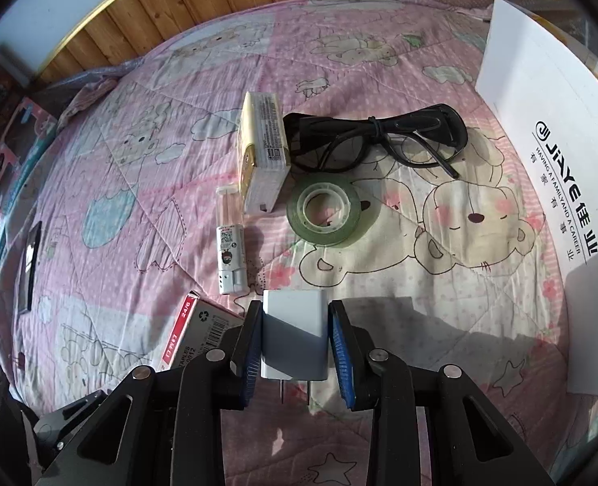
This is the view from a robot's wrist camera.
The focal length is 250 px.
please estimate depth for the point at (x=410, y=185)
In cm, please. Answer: 16.0
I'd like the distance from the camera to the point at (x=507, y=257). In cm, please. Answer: 12.7
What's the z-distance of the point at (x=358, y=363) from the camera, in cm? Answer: 7.6
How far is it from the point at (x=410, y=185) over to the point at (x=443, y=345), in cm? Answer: 10.8
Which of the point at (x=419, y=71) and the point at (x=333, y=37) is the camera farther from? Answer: point at (x=333, y=37)
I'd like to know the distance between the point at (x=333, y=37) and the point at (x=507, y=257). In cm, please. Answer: 33.6
